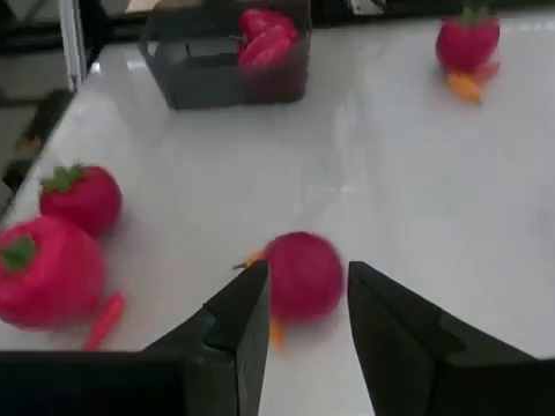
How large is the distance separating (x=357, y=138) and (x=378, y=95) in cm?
8.3

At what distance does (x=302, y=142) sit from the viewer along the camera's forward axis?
1.380 ft

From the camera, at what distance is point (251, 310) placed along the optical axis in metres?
0.07

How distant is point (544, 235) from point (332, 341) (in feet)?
0.69

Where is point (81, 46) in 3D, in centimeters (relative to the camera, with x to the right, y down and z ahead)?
(-28.9, -23.8, 55.1)

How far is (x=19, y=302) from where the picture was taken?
0.825 ft

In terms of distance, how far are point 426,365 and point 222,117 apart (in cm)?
43.0

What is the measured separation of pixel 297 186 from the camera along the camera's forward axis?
381mm

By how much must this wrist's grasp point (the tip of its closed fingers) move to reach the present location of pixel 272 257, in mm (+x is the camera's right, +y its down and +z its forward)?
(-15, 16, 164)

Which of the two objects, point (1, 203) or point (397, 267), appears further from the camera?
point (1, 203)

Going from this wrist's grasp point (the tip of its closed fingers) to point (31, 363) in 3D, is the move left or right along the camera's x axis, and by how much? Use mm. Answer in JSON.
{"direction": "left", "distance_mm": 34}

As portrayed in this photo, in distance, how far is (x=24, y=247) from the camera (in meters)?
0.26

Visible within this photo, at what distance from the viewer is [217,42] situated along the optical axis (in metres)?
0.52

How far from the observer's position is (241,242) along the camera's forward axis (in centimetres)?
34.6

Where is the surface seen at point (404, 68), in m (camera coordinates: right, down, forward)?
(0.166, -0.183, 0.491)

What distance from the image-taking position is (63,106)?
19.85 inches

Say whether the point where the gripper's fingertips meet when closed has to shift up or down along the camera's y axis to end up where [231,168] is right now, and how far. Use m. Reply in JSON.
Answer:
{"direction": "up", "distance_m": 0.062}

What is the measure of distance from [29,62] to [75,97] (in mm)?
160

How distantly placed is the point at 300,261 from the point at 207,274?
0.336ft

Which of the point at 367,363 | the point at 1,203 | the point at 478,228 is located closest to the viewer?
the point at 367,363

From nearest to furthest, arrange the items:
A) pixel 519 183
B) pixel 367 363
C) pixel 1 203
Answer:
1. pixel 367 363
2. pixel 519 183
3. pixel 1 203

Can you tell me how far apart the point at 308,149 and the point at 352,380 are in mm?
239

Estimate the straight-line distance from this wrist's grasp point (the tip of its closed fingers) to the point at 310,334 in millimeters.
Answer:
197

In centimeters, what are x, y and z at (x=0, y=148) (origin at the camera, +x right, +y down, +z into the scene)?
(-34.6, -7.4, 46.5)

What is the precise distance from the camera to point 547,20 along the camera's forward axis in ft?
1.76

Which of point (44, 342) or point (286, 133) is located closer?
point (44, 342)

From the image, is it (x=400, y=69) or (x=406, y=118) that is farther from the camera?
(x=400, y=69)
